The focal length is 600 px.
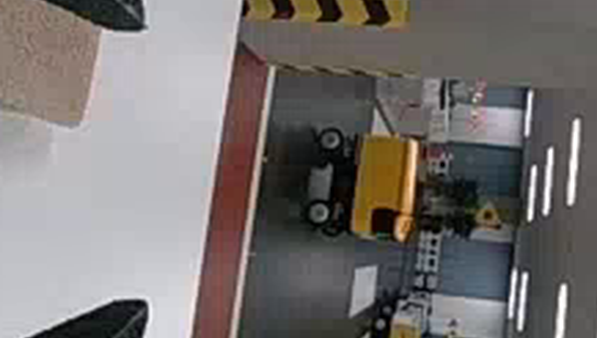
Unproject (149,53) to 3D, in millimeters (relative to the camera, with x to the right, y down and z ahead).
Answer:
(-124, -98, 526)

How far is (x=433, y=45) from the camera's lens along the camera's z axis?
2.468 metres

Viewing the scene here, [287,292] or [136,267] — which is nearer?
[136,267]

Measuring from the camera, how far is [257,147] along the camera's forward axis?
327.0 centimetres

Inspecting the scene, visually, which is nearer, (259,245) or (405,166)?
(259,245)

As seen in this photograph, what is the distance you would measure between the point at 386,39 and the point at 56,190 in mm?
2218

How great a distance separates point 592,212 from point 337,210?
14.018 feet

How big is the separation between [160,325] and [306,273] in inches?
158.89

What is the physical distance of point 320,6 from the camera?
2.342 meters

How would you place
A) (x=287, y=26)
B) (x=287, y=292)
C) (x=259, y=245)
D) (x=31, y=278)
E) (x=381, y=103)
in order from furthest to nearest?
(x=381, y=103), (x=287, y=292), (x=259, y=245), (x=287, y=26), (x=31, y=278)

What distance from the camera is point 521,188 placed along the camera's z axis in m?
12.203

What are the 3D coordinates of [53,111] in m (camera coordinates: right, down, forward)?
(-0.137, -0.033, 0.356)

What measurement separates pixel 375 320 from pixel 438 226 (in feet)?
15.206

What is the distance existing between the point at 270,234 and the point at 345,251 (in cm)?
239.1

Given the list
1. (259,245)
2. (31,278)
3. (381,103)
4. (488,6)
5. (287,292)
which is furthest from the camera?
(381,103)

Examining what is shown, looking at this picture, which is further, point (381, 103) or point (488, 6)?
point (381, 103)

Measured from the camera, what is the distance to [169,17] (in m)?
0.550

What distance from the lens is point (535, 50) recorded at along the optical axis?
2.351 meters

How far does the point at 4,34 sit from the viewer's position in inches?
12.40

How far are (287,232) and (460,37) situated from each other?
200.5cm

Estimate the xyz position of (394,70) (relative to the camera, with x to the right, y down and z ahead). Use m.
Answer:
(0.476, -0.486, 2.894)

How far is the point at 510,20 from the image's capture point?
7.016 feet

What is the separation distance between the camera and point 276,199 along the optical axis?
12.056 feet
